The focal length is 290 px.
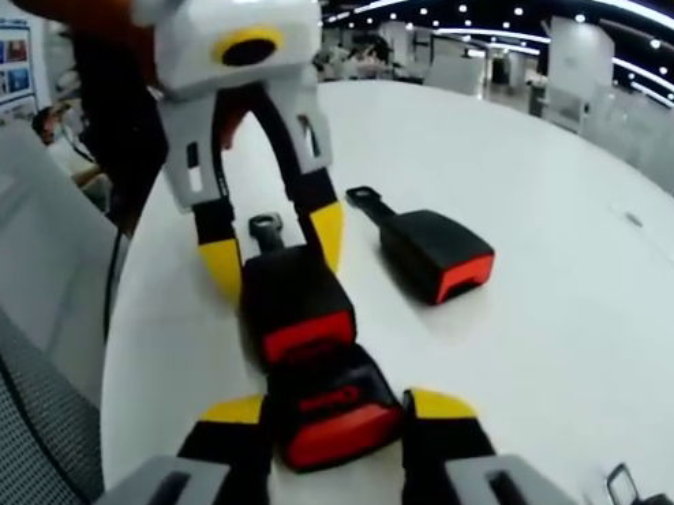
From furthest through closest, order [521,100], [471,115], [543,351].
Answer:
[521,100]
[471,115]
[543,351]

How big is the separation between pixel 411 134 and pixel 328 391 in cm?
46.6

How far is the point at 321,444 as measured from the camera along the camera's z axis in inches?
3.36

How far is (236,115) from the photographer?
16.2 centimetres

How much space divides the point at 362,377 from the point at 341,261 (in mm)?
105

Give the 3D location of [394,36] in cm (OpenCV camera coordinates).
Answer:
(116.8, -423.8, 439.3)

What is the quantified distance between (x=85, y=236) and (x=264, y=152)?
11.50 inches

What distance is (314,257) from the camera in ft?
0.549

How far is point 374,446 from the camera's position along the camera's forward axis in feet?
0.300

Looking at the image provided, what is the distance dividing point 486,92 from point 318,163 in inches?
227.73

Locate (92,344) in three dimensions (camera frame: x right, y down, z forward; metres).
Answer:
(-0.182, 0.066, 0.148)

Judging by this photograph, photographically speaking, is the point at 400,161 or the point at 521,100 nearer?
the point at 400,161

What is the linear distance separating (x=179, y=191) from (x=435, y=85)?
1794mm

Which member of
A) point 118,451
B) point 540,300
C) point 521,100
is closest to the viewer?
point 118,451

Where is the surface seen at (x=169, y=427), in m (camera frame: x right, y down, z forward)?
(-0.083, 0.086, 0.106)

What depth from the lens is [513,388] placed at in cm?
11.8

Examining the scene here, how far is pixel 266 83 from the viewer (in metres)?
0.136

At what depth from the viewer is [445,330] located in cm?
15.1

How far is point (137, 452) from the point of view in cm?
9.1

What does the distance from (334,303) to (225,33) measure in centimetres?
12.6

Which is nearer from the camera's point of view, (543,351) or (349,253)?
(543,351)

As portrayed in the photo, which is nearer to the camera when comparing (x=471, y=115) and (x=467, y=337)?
(x=467, y=337)

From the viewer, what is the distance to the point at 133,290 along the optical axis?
0.186 m
